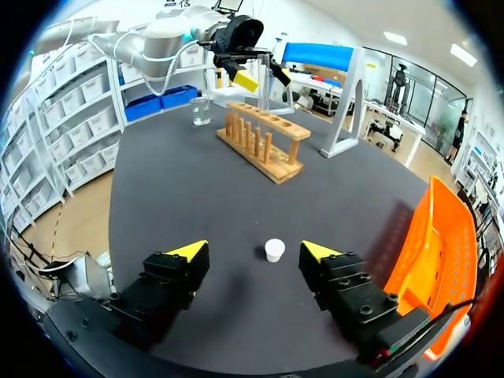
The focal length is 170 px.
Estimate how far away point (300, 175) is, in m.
0.306
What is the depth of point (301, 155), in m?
0.359
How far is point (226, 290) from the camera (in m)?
0.155
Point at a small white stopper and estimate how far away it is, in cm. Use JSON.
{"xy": [275, 249], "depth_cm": 17.0}
